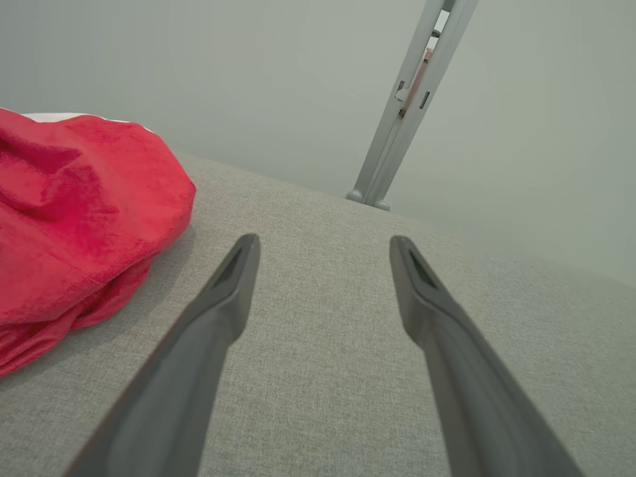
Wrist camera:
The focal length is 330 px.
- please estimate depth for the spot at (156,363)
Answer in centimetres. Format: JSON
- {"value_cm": 6.3}
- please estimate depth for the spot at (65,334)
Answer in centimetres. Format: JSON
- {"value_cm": 18.6}
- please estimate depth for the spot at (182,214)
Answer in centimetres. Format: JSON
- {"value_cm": 24.6}
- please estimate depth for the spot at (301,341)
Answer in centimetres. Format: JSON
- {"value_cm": 24.6}
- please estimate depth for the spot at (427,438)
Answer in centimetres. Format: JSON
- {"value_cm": 21.7}
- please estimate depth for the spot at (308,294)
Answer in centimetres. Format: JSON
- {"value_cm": 28.4}
